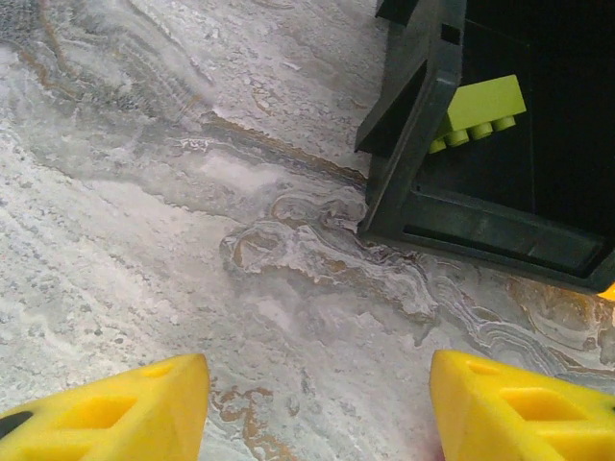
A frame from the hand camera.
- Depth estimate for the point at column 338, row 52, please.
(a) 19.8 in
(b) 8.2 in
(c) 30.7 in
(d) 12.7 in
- (b)
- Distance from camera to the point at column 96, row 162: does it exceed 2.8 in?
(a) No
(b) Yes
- (b)
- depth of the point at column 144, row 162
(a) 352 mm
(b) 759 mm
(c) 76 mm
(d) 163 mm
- (d)
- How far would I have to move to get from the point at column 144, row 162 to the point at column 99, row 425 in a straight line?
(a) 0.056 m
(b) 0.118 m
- (b)
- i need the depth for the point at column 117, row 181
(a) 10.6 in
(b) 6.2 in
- (b)
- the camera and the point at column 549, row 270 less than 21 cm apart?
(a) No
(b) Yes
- (b)
